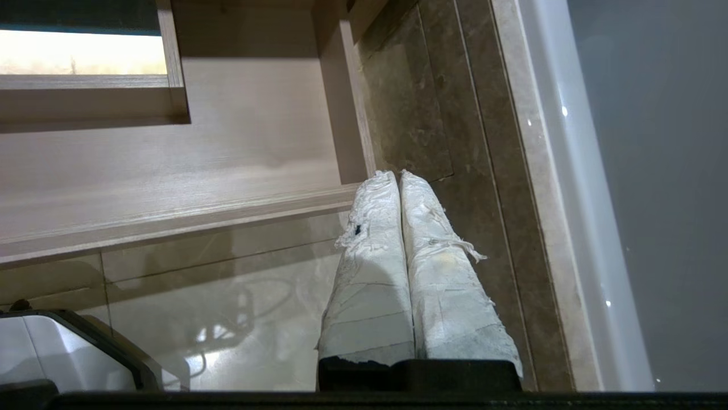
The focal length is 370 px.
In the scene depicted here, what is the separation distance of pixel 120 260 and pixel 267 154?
398 mm

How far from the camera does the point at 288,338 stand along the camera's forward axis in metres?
0.87

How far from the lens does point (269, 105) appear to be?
666 mm

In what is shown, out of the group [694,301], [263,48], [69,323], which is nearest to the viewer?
[694,301]

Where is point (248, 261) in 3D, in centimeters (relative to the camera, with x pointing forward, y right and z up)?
(85.0, -26.8, -12.9)

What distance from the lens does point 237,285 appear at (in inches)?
32.83

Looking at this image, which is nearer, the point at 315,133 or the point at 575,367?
the point at 575,367

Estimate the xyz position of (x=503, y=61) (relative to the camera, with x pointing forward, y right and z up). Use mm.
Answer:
(477, 181, 187)

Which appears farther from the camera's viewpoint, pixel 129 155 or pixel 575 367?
pixel 129 155

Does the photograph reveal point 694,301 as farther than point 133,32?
No

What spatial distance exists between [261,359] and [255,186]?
435 mm

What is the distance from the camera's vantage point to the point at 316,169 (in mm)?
686

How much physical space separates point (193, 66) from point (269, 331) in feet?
1.90

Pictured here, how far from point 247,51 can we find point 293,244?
441 mm

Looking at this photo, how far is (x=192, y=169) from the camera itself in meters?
0.60

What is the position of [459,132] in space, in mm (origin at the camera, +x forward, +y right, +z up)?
(572, 147, 113)

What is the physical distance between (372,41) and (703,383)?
0.74m

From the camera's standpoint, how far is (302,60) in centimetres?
70.2

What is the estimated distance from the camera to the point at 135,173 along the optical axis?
0.57m

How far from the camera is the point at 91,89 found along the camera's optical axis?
0.46 metres

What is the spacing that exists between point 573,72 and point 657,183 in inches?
6.81

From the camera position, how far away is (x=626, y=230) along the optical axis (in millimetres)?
461

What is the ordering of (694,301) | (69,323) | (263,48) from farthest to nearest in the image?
(263,48) → (69,323) → (694,301)
